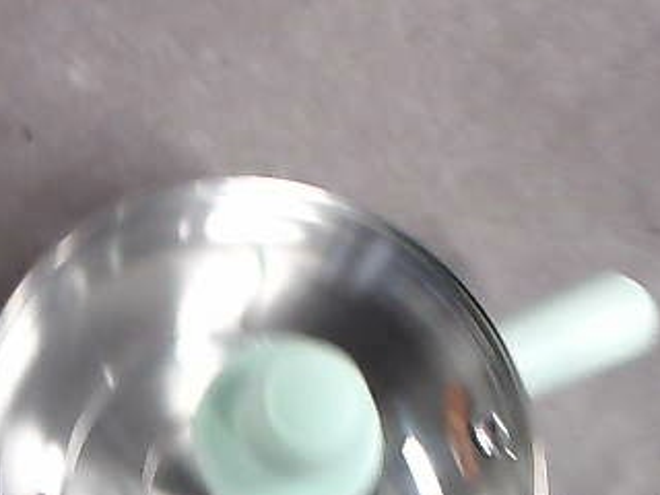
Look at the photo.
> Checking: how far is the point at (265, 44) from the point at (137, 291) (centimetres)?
About 25.0 centimetres.
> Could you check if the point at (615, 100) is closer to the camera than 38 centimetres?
nope
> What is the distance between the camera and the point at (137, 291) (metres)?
About 0.268 metres from the camera.
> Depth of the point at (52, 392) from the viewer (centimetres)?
The camera is 25.3 centimetres from the point at (52, 392).
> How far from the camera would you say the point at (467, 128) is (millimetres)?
Approximately 501 millimetres.
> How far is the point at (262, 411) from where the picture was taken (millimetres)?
Close to 215 millimetres.
